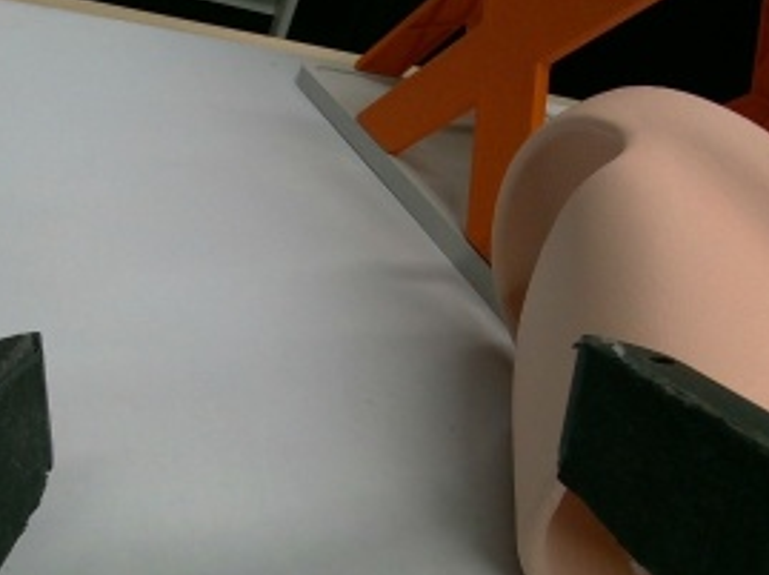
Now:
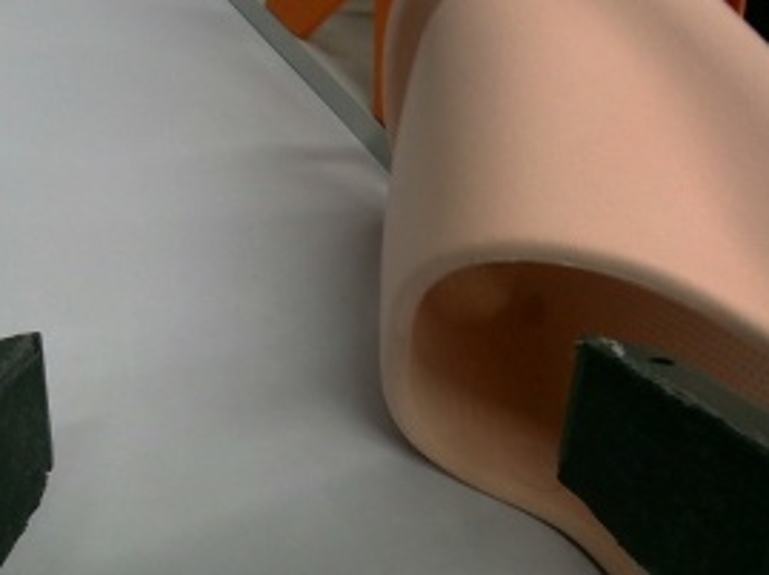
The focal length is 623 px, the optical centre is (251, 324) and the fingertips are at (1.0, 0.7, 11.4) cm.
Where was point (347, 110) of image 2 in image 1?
[436, 227]
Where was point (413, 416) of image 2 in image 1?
[544, 573]
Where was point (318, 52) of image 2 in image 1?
[407, 168]
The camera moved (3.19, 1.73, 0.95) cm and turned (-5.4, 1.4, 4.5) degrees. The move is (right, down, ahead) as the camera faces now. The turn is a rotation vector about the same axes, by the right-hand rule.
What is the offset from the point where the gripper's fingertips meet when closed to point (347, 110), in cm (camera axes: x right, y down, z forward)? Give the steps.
Match in image 1: (436, 227)
Lens distortion: small
Without the rotation = (436, 227) rotated by (5.4, -1.4, -4.5) degrees = (413, 153)
Shift in x = 413 − 347 = 66 px
Pixels from centre = 413 − 251 = 162 px
Depth = (focal length × move right − pixels from centre × move ahead) / shift = (623 × 3.19 − 162 × 0.95) / 66 = (1987.37 − 153.9) / 66 = 1833.47 / 66 = 27.8 cm
Right of the camera = (x − centre x) × depth / focal length = (347 − 251) × 27.8 / 623 = 4.3 cm
Down from the camera = (y − centre y) × depth / focal length = (110 − 324) × 27.8 / 623 = -9.5 cm
From the fingertips = (right, down, depth) − fingertips = (4.3, -9.5, 27.8) − (1.0, 0.7, 11.4) = (3.3, -10.2, 16.4) cm
If I closed now, would that point be between the fingertips? no
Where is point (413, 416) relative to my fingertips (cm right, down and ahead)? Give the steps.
Match in image 1: (544, 573)
Lens distortion: small
Without the rotation = (544, 573) rotated by (5.4, -1.4, -4.5) degrees = (533, 483)
Shift in x = 533 − 413 = 120 px
Pixels from centre = 533 − 251 = 282 px
Depth = (focal length × move right − pixels from centre × move ahead) / shift = (623 × 3.19 − 282 × 0.95) / 120 = (1987.37 − 267.9) / 120 = 1719.47 / 120 = 14.3 cm
Right of the camera = (x − centre x) × depth / focal length = (413 − 251) × 14.3 / 623 = 3.7 cm
Down from the camera = (y − centre y) × depth / focal length = (416 − 324) × 14.3 / 623 = 2.1 cm
From the fingertips = (right, down, depth) − fingertips = (3.7, 2.1, 14.3) − (1.0, 0.7, 11.4) = (2.7, 1.4, 2.9) cm
If I closed now, would that point be between the fingertips? no
